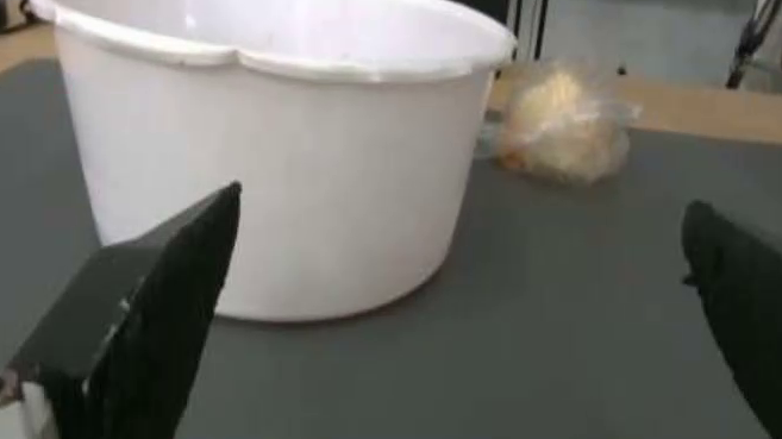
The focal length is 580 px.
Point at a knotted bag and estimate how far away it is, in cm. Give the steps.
Pixel: (557, 127)
Edge pixels: (506, 106), (627, 136)
Size in the image = sqrt((627 - 506)^2 + (136 - 106)^2) = 125 px
Real size ≈ 9.4 cm
Depth = focal length * real size / size in the image = 580 * 9.4 / 125 = 43.6 cm
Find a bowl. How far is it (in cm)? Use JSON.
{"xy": [285, 146], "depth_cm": 20.8}
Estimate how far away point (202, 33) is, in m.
0.364
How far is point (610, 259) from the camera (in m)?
0.342
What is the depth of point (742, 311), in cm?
11.2
